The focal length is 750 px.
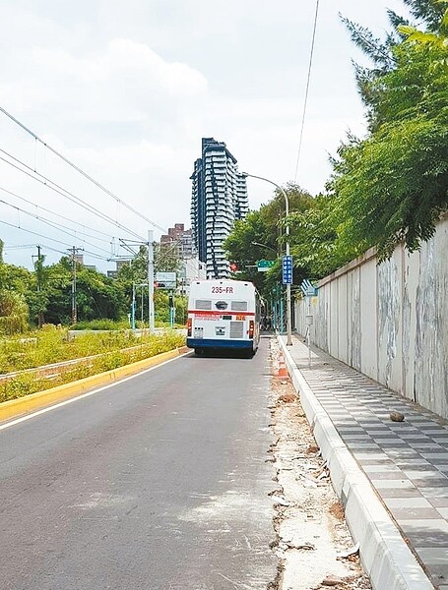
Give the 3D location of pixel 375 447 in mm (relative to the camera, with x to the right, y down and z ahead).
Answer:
(1641, 1657, 8102)

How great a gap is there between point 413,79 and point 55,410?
826 cm

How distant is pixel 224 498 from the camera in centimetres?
687

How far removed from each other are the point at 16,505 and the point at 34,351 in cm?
2237

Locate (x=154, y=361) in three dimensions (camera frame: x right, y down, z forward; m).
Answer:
(-2.54, 2.41, 27.17)

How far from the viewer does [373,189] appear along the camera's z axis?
8906 millimetres

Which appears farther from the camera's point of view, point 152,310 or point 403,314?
point 152,310

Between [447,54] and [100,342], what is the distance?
29.2 meters

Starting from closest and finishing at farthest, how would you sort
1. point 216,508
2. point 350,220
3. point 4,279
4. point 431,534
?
point 431,534 < point 216,508 < point 350,220 < point 4,279

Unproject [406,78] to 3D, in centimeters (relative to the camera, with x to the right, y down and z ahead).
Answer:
(234, -279, 962)

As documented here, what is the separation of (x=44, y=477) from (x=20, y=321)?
47.2 meters

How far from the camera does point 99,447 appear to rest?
944cm

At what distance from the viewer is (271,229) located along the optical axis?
63906 millimetres

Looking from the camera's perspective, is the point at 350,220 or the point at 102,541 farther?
the point at 350,220

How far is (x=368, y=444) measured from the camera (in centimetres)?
830

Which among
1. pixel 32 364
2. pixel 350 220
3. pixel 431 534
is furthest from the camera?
pixel 32 364

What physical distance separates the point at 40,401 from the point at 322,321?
1760 centimetres

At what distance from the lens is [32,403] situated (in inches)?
550

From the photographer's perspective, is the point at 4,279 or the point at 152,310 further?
the point at 4,279

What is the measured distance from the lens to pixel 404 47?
9438mm

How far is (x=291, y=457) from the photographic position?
29.4 ft

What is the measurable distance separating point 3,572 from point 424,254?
8083mm

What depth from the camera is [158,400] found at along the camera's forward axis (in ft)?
48.7
